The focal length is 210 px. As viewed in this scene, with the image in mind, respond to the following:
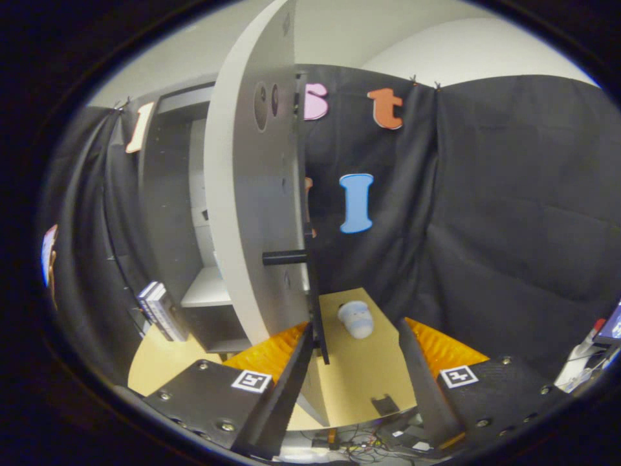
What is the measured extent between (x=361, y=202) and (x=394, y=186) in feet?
0.53

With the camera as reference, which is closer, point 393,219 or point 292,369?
point 292,369

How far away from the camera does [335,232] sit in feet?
2.86

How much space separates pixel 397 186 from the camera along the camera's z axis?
79.0 cm

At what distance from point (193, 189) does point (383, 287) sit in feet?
3.19

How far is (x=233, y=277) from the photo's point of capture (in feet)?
0.35

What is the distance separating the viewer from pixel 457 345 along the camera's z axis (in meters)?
0.08

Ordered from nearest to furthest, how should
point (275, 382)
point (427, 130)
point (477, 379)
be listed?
point (477, 379), point (275, 382), point (427, 130)

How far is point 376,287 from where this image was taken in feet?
3.18

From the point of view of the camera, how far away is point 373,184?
79.4 cm

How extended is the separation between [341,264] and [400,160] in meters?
0.57

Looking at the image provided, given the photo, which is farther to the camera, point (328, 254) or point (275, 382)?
point (328, 254)

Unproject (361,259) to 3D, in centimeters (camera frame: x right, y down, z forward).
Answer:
(22.4, 13.6, 90.5)

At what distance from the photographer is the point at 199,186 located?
67.1 centimetres

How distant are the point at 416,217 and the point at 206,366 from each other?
94.9 centimetres

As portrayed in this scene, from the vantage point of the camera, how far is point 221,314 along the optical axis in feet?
2.29

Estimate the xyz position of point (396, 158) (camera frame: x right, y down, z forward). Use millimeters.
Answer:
(335, -353, 763)

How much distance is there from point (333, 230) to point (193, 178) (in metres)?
0.60

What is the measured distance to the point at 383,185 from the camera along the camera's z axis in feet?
2.63

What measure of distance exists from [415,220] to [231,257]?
91.1cm

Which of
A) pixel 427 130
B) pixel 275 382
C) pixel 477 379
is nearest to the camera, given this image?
pixel 477 379

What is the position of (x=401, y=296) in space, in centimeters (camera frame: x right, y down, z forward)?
(47.4, 39.0, 100.9)

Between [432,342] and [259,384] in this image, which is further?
[432,342]
